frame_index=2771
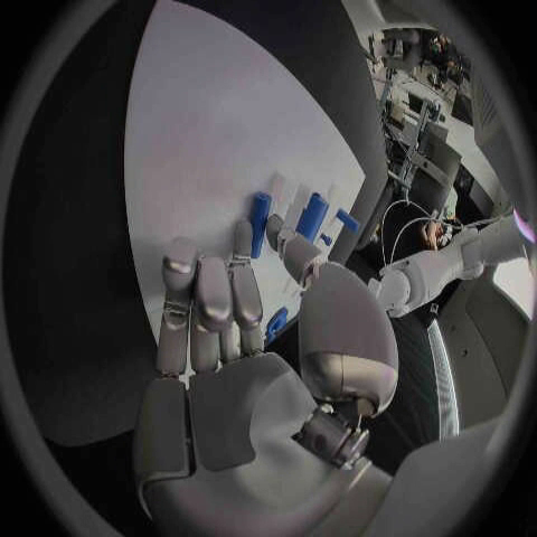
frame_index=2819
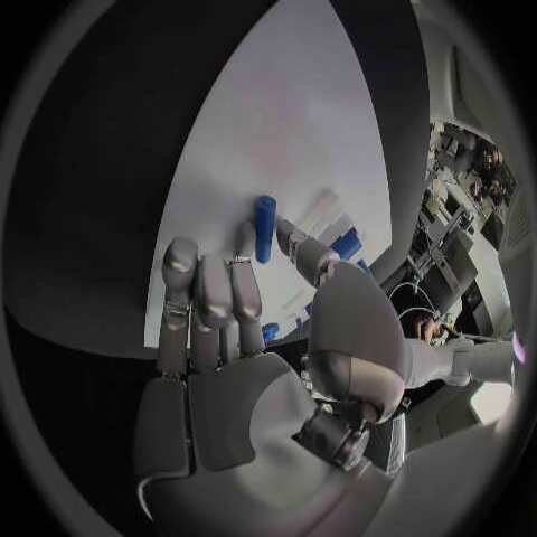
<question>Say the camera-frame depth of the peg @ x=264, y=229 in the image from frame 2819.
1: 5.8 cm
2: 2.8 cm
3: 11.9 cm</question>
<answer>3</answer>
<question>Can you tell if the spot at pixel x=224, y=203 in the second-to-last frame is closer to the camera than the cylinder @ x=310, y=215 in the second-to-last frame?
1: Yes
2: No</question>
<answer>1</answer>
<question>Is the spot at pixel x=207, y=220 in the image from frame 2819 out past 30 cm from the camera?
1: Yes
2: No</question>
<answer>2</answer>
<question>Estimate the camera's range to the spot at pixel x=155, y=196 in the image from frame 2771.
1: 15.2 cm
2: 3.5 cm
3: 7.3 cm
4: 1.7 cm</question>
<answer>3</answer>
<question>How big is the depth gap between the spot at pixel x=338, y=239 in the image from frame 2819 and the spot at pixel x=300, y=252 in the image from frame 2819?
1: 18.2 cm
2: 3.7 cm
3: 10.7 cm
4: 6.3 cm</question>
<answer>4</answer>
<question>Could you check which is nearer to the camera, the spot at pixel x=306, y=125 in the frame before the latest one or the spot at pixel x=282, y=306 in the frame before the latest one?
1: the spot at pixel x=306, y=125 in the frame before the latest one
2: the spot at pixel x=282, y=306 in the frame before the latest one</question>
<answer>1</answer>
